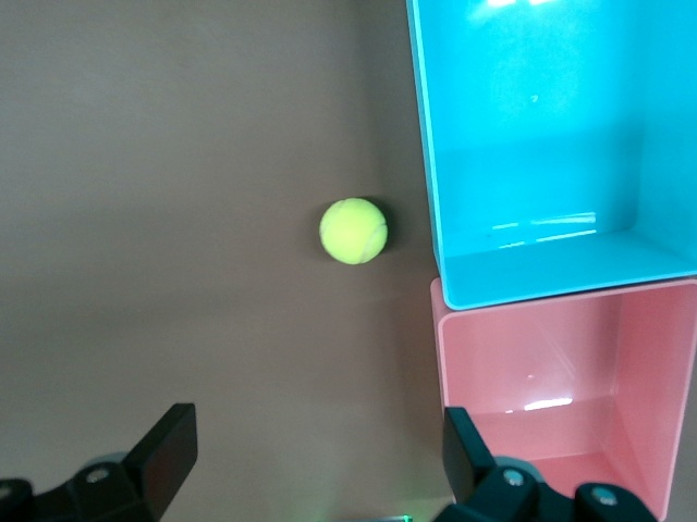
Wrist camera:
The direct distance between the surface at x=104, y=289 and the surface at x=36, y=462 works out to 30.4 centimetres.
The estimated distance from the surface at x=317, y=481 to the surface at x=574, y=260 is 44.9 centimetres.
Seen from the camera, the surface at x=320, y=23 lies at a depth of 38.5 centimetres.
